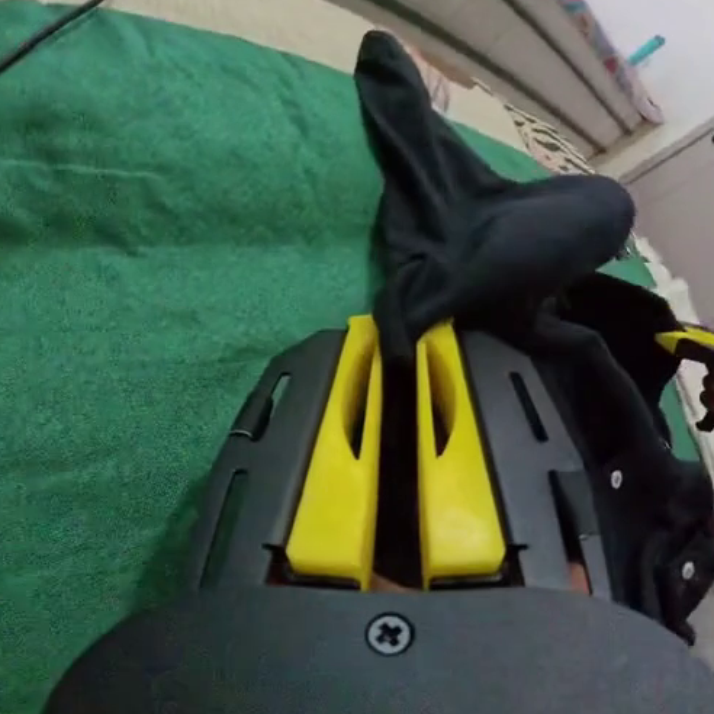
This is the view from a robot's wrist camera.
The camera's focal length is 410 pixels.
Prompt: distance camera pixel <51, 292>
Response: around 15.7 cm

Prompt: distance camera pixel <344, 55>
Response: around 37.1 cm

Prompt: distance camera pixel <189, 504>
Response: around 15.7 cm

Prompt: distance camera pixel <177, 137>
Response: around 20.4 cm

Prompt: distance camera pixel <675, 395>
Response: around 65.4 cm

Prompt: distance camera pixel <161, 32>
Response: around 21.6 cm

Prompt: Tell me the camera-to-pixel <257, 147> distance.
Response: around 23.8 cm

